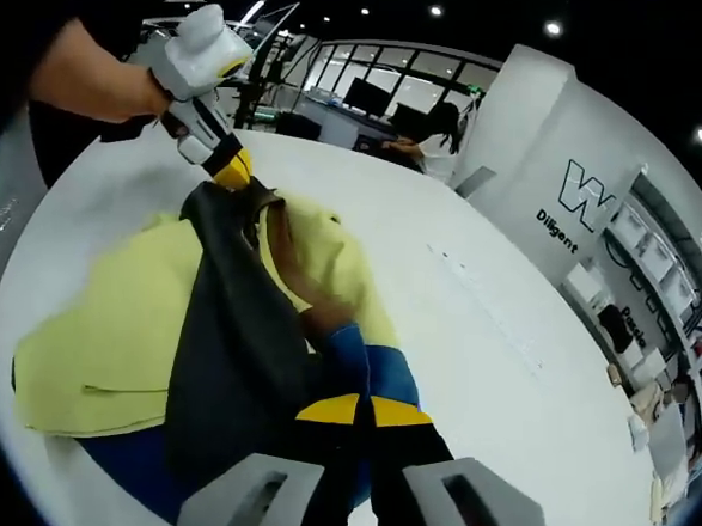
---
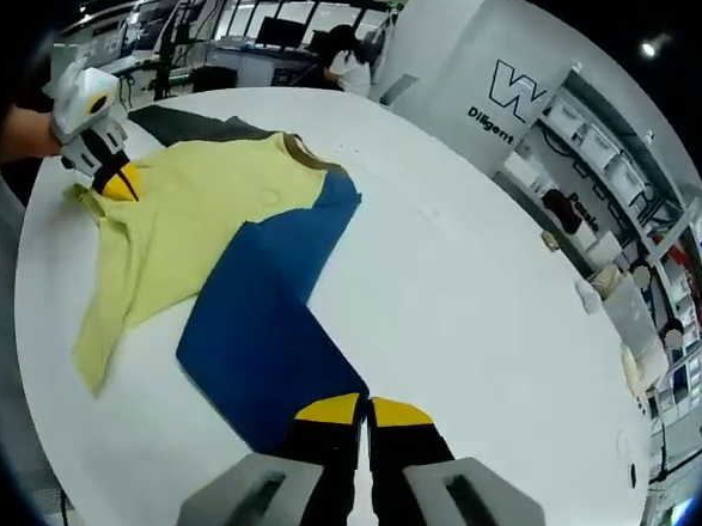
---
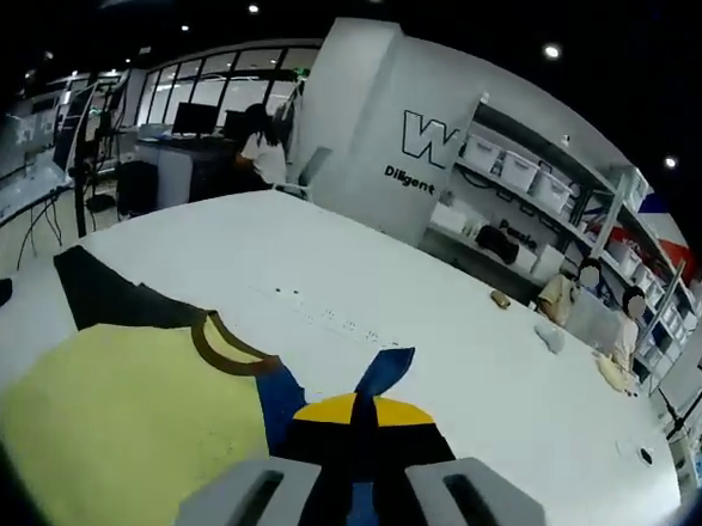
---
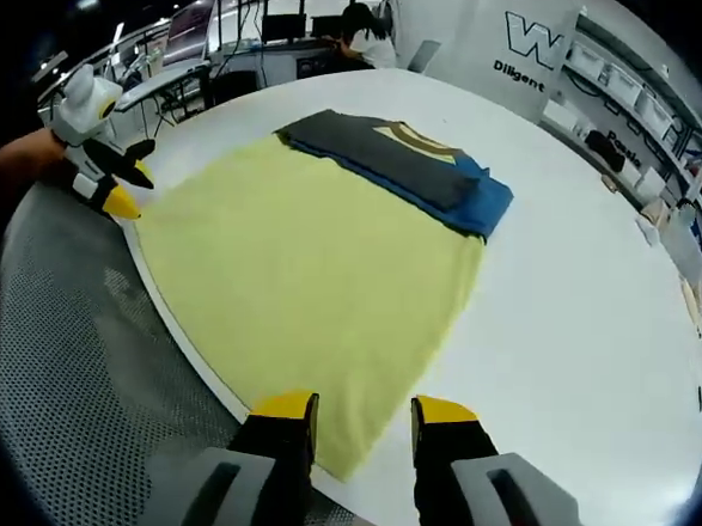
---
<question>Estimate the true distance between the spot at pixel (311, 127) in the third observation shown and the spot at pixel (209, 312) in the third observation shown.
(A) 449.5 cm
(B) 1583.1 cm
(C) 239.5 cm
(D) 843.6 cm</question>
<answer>(C) 239.5 cm</answer>
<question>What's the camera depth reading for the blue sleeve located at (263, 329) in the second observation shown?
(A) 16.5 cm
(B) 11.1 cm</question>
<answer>(A) 16.5 cm</answer>
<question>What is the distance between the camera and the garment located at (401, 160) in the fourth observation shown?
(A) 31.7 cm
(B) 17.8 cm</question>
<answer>(A) 31.7 cm</answer>
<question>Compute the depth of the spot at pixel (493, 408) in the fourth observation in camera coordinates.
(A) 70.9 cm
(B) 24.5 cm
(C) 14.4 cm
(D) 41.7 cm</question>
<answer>(C) 14.4 cm</answer>
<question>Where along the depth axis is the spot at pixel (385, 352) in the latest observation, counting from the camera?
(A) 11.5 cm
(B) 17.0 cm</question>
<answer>(B) 17.0 cm</answer>
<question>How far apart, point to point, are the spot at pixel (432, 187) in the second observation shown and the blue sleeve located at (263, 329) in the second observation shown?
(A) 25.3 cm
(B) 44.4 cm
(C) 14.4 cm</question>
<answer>(B) 44.4 cm</answer>
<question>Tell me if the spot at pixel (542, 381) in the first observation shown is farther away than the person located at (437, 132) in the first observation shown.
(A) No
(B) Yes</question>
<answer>(A) No</answer>
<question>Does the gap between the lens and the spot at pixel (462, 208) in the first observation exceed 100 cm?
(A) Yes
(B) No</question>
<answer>(B) No</answer>
